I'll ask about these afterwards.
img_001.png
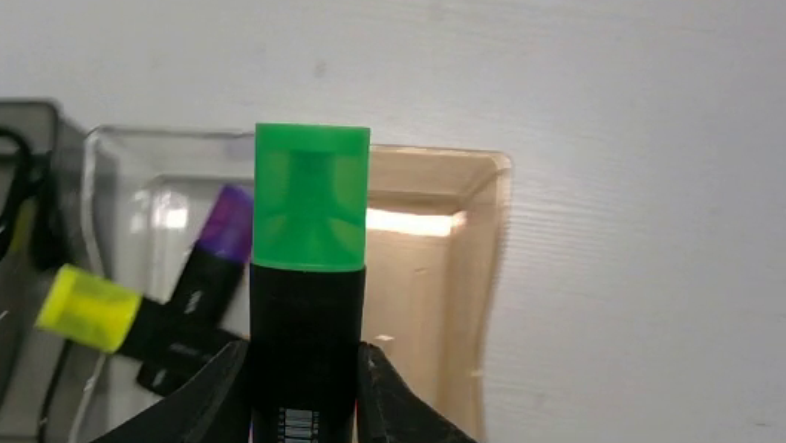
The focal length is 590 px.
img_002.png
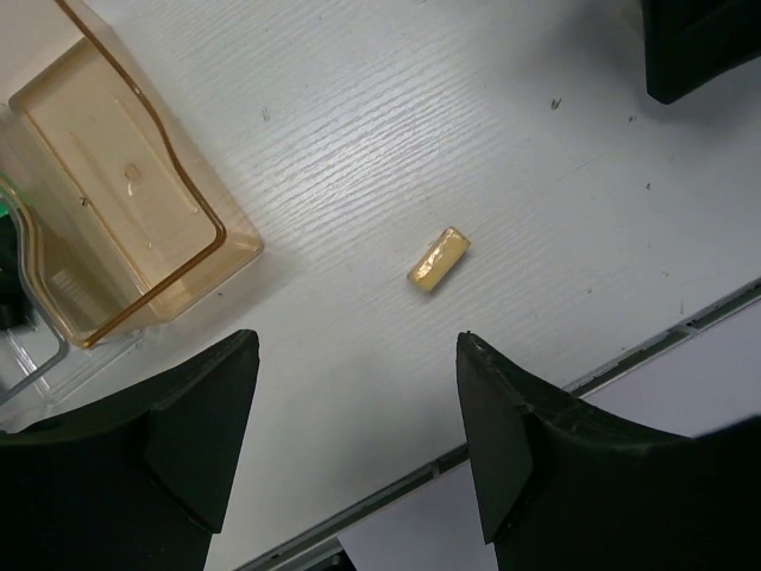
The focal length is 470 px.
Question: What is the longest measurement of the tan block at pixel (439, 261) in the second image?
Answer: 1.3 inches

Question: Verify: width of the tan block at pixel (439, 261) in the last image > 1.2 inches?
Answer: No

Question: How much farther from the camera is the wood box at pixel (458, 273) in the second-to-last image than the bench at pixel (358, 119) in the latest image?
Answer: 1.5 inches

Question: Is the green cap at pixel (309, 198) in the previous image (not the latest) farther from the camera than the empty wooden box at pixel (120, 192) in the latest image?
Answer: No

